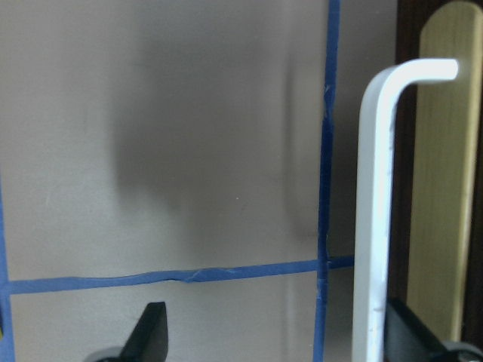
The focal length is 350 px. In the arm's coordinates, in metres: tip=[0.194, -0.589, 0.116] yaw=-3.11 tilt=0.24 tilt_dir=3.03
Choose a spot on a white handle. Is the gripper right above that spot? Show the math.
White handle: pixel (374, 226)
Going straight down, the gripper lands at: (223, 234)
Offset right in the picture ≈ 0.044 m
Offset up in the picture ≈ 0.038 m
Picture right, in the arm's axes = (cos(yaw), sin(yaw)) = (cos(-3.11), sin(-3.11)) = (-1.000, -0.032)
Picture up, in the arm's axes = (-sin(yaw), cos(yaw)) = (0.032, -1.000)
Move = offset right × picture right + offset up × picture up = 0.044 × (-1.000, -0.032) + 0.038 × (0.032, -1.000) = (-0.043, -0.039) m
Goal = tip + move = (0.194, -0.589) + (-0.043, -0.039) = (0.151, -0.628) m
Distance to move = √((-0.043)² + (-0.039)²) = 0.058 m
Lined up (within 0.02 m)? 0.058 ≥ 0.02, so no
